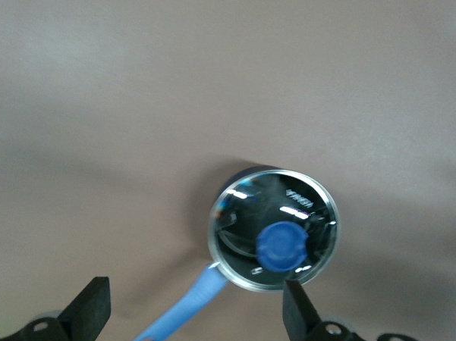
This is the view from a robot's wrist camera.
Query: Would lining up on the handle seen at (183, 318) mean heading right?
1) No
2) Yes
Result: 1) No
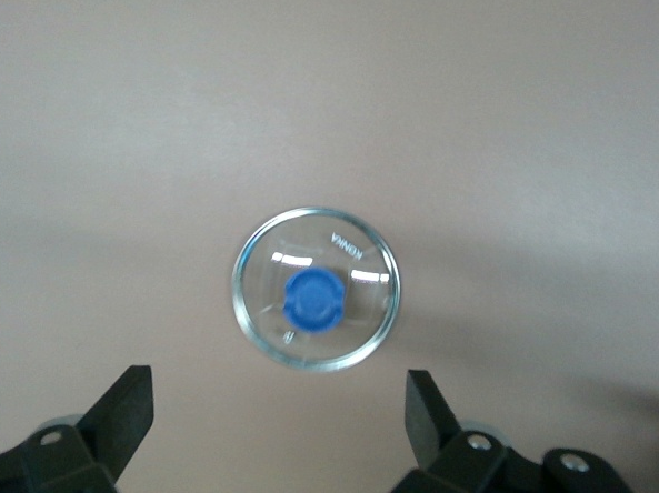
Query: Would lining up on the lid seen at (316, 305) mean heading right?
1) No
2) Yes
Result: 2) Yes
